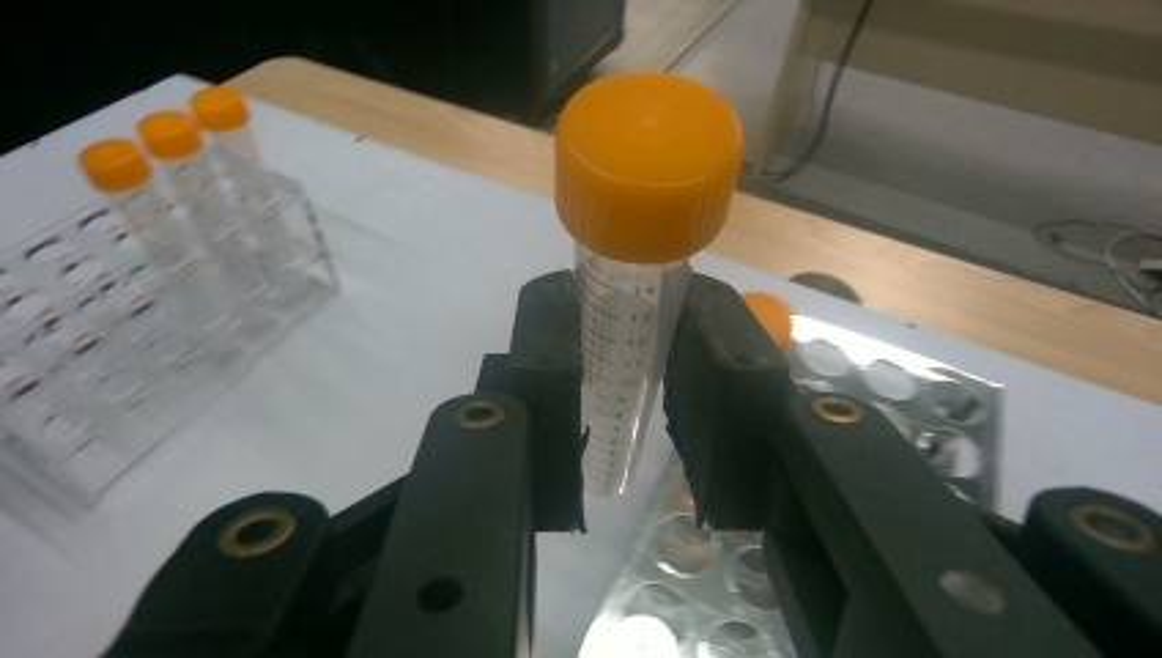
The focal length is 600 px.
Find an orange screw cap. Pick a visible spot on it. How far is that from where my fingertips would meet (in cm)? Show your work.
Where the fingertips would meet: at (627, 363), depth ≈ 11.2 cm
Orange screw cap: at (168, 130), depth ≈ 23.3 cm
Forward = object depth - fingertip depth = 23.3 - 11.2 = 12.1 cm
Right of the fingertips ≈ -17.1 cm
Down from the fingertips ≈ -8.5 cm
Total distance = √(forward² + right² + down²) = √(12.1² + (-17.1)² + (-8.5)²) = 22.6 cm
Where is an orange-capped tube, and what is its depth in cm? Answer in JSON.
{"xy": [648, 127], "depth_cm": 5.9}
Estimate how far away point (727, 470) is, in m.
0.08
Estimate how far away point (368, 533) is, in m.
0.07
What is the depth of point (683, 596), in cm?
16.8
